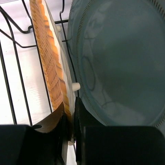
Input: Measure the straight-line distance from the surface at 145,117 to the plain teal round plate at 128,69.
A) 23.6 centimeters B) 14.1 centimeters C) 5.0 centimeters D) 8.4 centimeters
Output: C
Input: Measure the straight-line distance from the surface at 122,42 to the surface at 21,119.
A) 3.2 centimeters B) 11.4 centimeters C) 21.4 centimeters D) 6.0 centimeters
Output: C
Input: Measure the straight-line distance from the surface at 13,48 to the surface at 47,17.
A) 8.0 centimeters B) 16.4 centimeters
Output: B
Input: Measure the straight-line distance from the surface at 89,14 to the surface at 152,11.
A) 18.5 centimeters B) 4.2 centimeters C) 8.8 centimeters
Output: C
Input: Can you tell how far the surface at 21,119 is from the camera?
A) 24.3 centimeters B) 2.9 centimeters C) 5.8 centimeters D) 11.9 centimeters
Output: A
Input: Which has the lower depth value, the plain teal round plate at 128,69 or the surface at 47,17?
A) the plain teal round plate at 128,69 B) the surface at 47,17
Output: B
